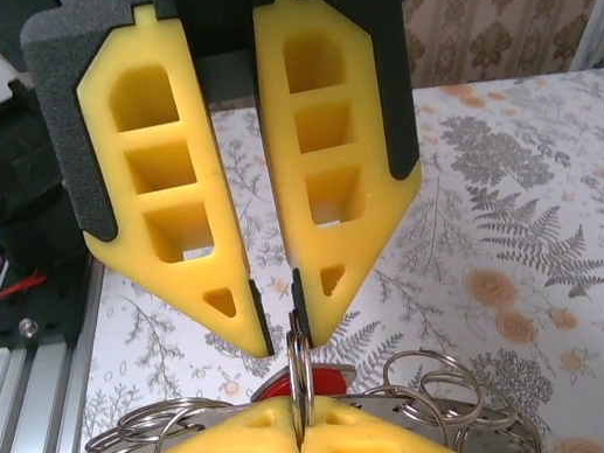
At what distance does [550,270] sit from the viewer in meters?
0.390

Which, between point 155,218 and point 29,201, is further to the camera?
point 29,201

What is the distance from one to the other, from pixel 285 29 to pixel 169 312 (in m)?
0.319

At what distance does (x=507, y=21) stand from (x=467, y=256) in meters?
0.471

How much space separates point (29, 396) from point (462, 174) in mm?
445

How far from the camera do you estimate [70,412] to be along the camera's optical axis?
302mm

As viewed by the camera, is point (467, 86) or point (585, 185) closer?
point (585, 185)

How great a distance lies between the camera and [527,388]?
1.015 feet

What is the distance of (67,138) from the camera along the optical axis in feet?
0.254

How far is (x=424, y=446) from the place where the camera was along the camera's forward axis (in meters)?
0.069

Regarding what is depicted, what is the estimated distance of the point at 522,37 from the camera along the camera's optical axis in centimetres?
71.9

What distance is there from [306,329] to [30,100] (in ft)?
1.043

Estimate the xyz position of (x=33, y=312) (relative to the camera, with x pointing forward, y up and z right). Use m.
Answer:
(0.353, -0.068, -0.214)

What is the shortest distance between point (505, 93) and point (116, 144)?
25.83 inches

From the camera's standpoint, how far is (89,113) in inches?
3.06

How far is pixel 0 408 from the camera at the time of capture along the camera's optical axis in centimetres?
30.4

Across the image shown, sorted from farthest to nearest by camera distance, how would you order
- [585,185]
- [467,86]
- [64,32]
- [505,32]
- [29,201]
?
1. [505,32]
2. [467,86]
3. [585,185]
4. [29,201]
5. [64,32]

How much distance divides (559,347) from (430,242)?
13.4 centimetres

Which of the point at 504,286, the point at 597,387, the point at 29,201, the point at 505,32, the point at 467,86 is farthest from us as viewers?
the point at 505,32

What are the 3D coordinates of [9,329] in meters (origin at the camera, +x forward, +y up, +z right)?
(0.342, -0.080, -0.226)

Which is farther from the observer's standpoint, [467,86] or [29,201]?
[467,86]

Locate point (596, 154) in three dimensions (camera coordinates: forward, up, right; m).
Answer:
(0.518, 0.081, 0.331)

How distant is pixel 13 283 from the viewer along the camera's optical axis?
0.378 metres
